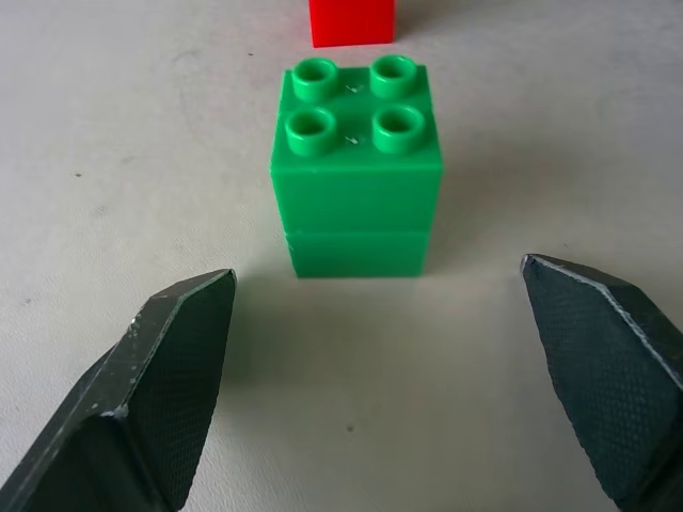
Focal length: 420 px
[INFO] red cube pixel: (351, 20)
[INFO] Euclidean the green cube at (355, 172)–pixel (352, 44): 4.0in
